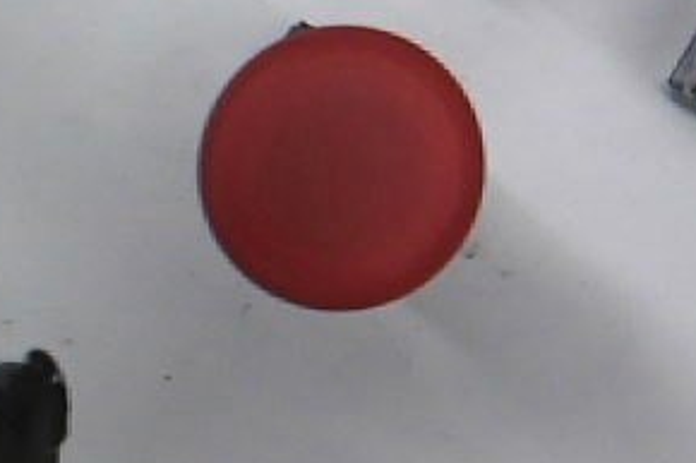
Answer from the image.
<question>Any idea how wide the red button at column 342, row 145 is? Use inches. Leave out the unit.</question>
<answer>1.5</answer>
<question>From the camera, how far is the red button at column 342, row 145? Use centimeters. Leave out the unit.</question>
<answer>15.5</answer>
